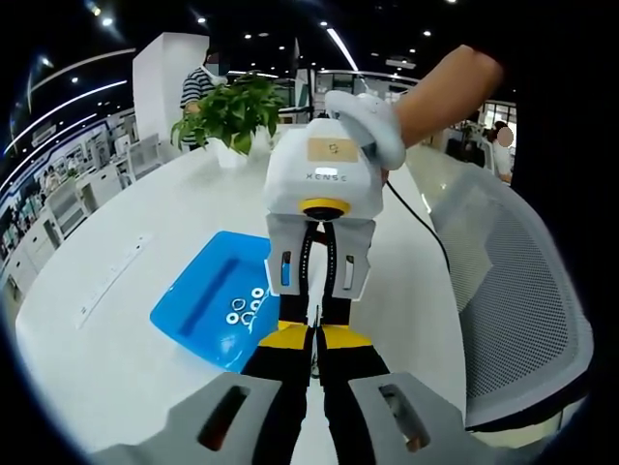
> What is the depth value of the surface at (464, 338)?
20.5 centimetres
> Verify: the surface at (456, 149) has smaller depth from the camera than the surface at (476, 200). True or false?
false
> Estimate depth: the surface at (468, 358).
17.7 centimetres
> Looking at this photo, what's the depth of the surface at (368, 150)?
10.5 centimetres
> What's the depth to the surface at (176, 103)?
197.0 centimetres
